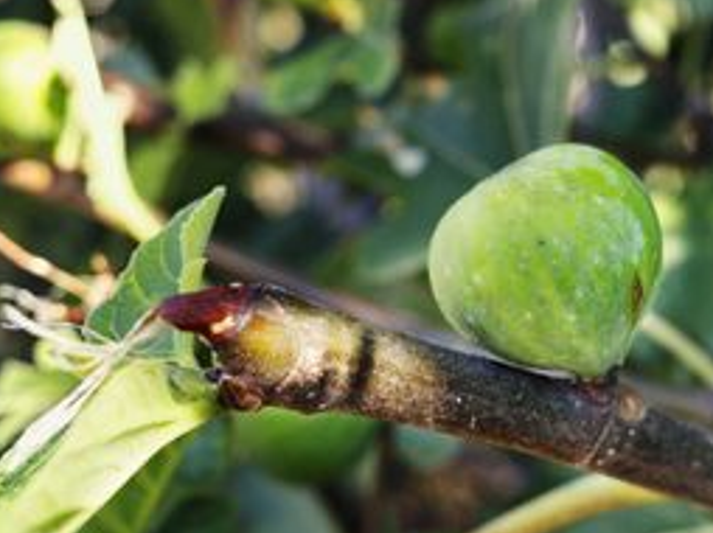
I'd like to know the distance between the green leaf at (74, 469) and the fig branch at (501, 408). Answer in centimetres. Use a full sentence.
In the real scene, the green leaf at (74, 469) and the fig branch at (501, 408) are separated by 5.4 cm, point to point.
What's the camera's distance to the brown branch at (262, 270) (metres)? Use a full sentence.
The brown branch at (262, 270) has a depth from the camera of 0.495 m.
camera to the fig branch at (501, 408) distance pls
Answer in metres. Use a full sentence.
From the viewpoint of this photo, the fig branch at (501, 408) is 0.314 m away.
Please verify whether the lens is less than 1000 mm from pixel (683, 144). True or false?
true
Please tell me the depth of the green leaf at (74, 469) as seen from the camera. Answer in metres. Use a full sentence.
Along the camera's viewing axis, the green leaf at (74, 469) is 0.301 m out.
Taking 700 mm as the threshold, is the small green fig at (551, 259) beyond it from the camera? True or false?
false
